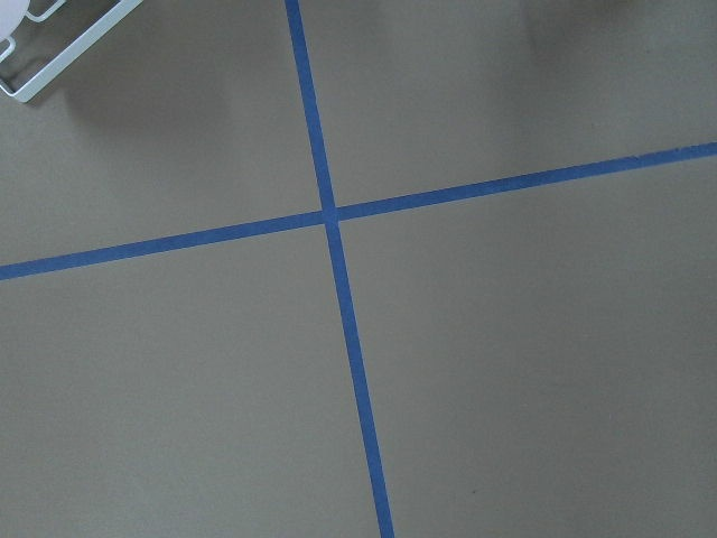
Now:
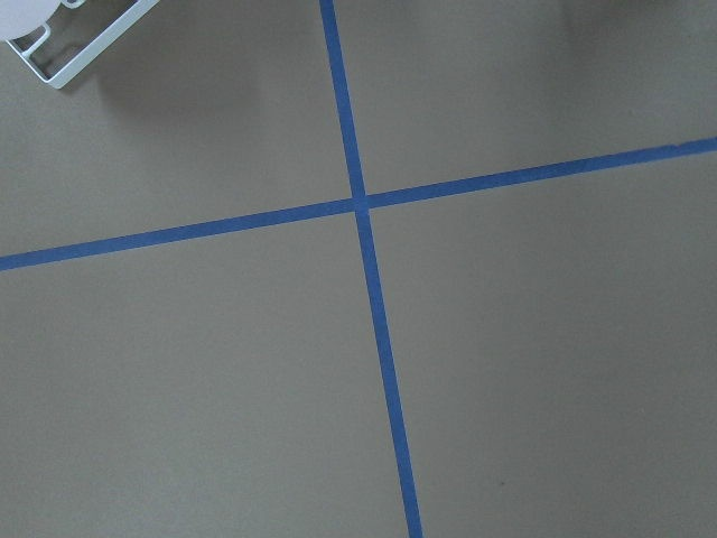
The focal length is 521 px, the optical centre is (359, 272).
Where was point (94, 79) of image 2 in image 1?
[60, 92]
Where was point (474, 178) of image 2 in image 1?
[442, 190]
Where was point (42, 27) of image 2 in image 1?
[6, 40]
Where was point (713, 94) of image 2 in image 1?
[671, 107]
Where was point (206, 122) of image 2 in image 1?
[175, 136]
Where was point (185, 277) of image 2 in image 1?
[154, 291]
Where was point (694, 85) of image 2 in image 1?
[653, 98]
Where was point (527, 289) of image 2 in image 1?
[495, 299]
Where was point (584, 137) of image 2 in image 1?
[548, 149]
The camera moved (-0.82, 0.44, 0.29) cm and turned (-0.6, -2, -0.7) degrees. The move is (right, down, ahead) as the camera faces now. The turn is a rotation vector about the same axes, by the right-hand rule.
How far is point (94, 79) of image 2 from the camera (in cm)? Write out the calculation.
In image 1: (60, 92)
Lens distortion: small
Corrected for the turn = (60, 92) rotated by (0.6, 2, 0.7) degrees = (85, 86)
Disparity in x = 85 − 94 = -9 px, too small to triangulate
Estimated depth ≈ 37.7 cm
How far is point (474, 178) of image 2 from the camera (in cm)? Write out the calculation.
In image 1: (442, 190)
Lens distortion: small
Corrected for the turn = (442, 190) rotated by (0.6, 2, 0.7) degrees = (462, 185)
Disparity in x = 462 − 474 = -12 px
Pixels from centre = 462 − 359 = 103 px
Depth = (focal length × move right − pixels from centre × move ahead) / disparity = (521 × (-0.82) − 103 × 0.29) / (-12) = (-427.22 − 29.87) / (-12) = -457.09 / (-12) = 38.1 cm
